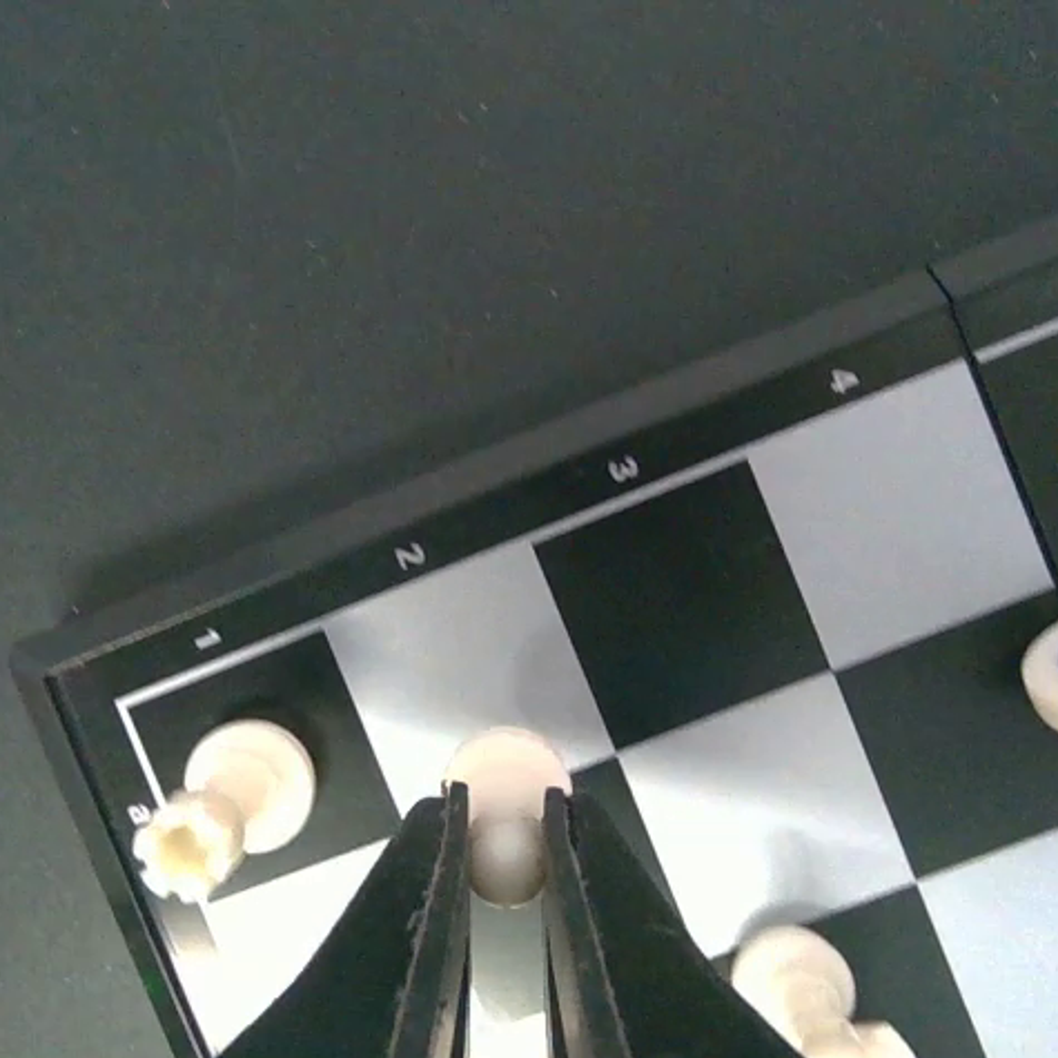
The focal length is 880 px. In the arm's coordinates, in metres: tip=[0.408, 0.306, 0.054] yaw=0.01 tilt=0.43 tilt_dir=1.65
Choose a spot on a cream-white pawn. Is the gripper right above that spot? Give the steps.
Cream-white pawn: pixel (794, 978)
Going straight down, the gripper lands at: (506, 840)
Offset right in the image ≈ 0.037 m
Offset up in the image ≈ -0.025 m
Image right, in the arm's axes = (cos(yaw), sin(yaw)) = (cos(0.01), sin(0.01)) = (1.000, 0.010)
Image up, in the arm's axes = (-sin(yaw), cos(yaw)) = (-0.010, 1.000)
Move = offset right × image right + offset up × image up = 0.037 × (1.000, 0.010) + (-0.025) × (-0.010, 1.000) = (0.037, -0.025) m
Target = tip + move = (0.408, 0.306) + (0.037, -0.025) = (0.445, 0.281) m
Length of the move = √(0.037² + (-0.025)²) = 0.045 m
Lined up (within 0.02 m)? 0.045 ≥ 0.02, so no
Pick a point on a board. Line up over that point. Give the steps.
Board: pixel (760, 580)
Going straight down, the gripper lands at: (506, 840)
Offset right in the image ≈ 0.033 m
Offset up in the image ≈ 0.027 m
Image right, in the arm's axes = (cos(yaw), sin(yaw)) = (cos(0.01), sin(0.01)) = (1.000, 0.010)
Image up, in the arm's axes = (-sin(yaw), cos(yaw)) = (-0.010, 1.000)
Move = offset right × image right + offset up × image up = 0.033 × (1.000, 0.010) + 0.027 × (-0.010, 1.000) = (0.033, 0.027) m
Target = tip + move = (0.408, 0.306) + (0.033, 0.027) = (0.441, 0.333) m
Length of the move = √(0.033² + 0.027²) = 0.043 m
Lined up to begin with (within 0.02 m)? 0.043 ≥ 0.02, so no
